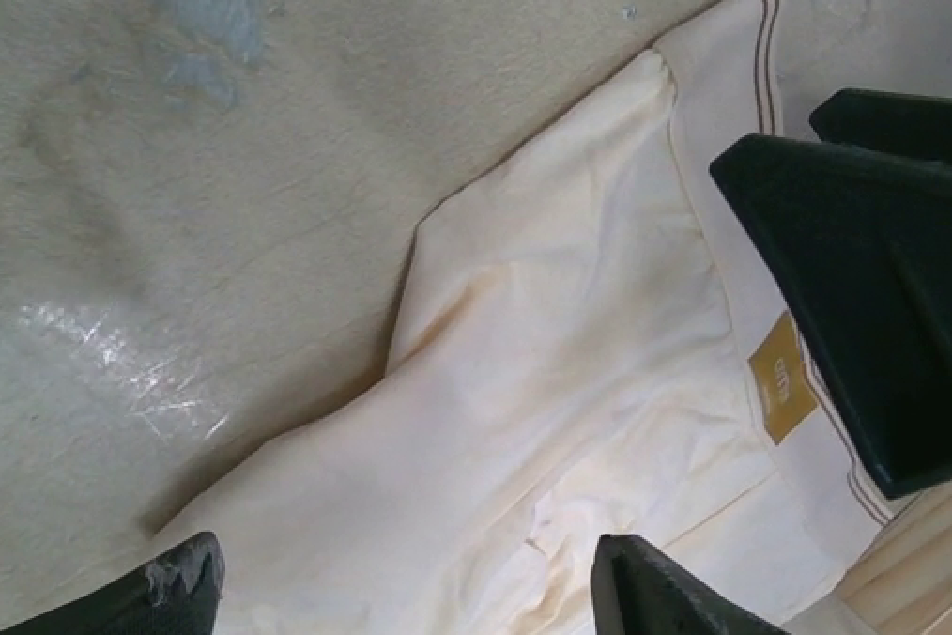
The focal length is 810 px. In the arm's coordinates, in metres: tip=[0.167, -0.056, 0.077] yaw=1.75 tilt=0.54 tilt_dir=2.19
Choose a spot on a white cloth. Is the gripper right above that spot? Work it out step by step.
White cloth: pixel (556, 425)
Spot straight below the gripper: (295, 364)
Error right in the picture ≈ 0.080 m
Error up in the picture ≈ -0.045 m
Picture right, in the arm's axes = (cos(yaw), sin(yaw)) = (cos(1.75), sin(1.75)) = (-0.178, 0.984)
Picture up, in the arm's axes = (-sin(yaw), cos(yaw)) = (-0.984, -0.178)
Move = error right × picture right + error up × picture up = 0.080 × (-0.178, 0.984) + (-0.045) × (-0.984, -0.178) = (0.030, 0.087) m
New position = tip + move = (0.167, -0.056) + (0.030, 0.087) = (0.197, 0.031) m
Length of the move = √(0.030² + 0.087²) = 0.092 m
Lined up (within 0.02 m)? 0.092 ≥ 0.02, so no
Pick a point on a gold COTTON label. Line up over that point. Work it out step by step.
Gold COTTON label: pixel (778, 359)
Spot straight below the gripper: (295, 364)
Error right in the picture ≈ 0.176 m
Error up in the picture ≈ -0.046 m
Picture right, in the arm's axes = (cos(yaw), sin(yaw)) = (cos(1.75), sin(1.75)) = (-0.178, 0.984)
Picture up, in the arm's axes = (-sin(yaw), cos(yaw)) = (-0.984, -0.178)
Move = error right × picture right + error up × picture up = 0.176 × (-0.178, 0.984) + (-0.046) × (-0.984, -0.178) = (0.014, 0.181) m
New position = tip + move = (0.167, -0.056) + (0.014, 0.181) = (0.181, 0.125) m
Length of the move = √(0.014² + 0.181²) = 0.182 m
Lined up before the move (within 0.02 m)? 0.182 ≥ 0.02, so no
